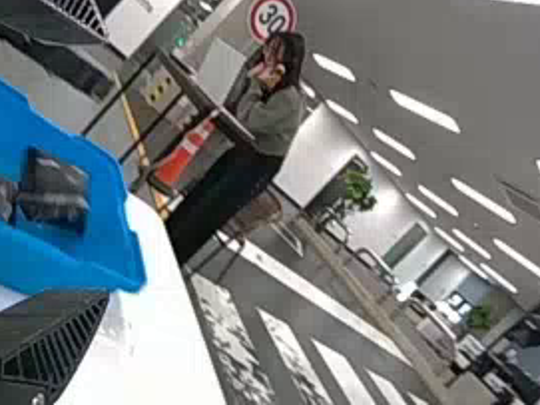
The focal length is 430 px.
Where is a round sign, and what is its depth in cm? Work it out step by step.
Pixel: (271, 18)
Opposite edges: (250, 16), (295, 16)
Size in the image = 295 - 250 = 45 px
True size ~ 39.3 cm
Depth = focal length * true size / size in the image = 430 * 39.3 / 45 = 375.5 cm
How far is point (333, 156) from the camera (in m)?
7.015
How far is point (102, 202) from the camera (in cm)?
59.9
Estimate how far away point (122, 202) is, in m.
0.593
